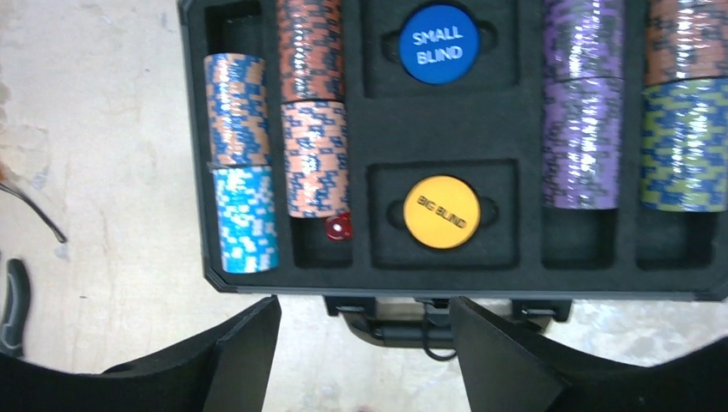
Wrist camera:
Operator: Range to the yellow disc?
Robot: 244 millimetres.
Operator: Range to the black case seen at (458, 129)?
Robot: 220 millimetres.
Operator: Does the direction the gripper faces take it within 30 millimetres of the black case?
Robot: no
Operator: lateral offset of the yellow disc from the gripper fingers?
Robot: It comes to 49 millimetres right.
